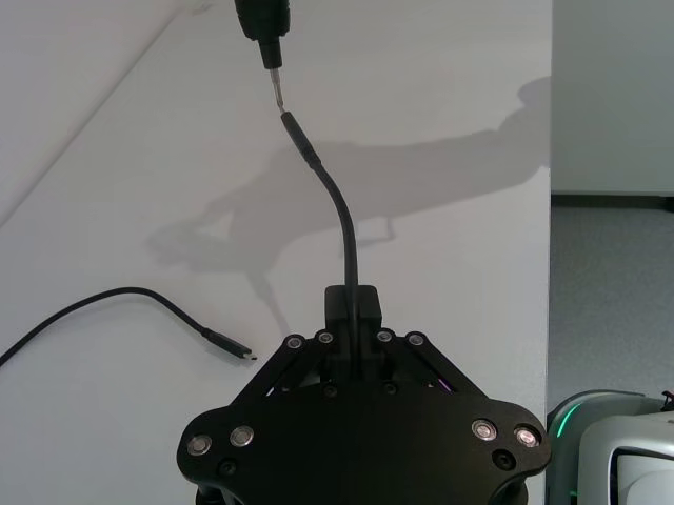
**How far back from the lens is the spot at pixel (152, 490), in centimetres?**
21.8 cm

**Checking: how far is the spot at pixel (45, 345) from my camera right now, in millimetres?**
282 mm

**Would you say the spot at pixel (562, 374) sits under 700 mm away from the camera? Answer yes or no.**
no

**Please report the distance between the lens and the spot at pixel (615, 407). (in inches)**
32.7 in

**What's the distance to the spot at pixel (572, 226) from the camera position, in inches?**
55.0 in

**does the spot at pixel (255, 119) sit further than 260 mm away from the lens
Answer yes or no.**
yes

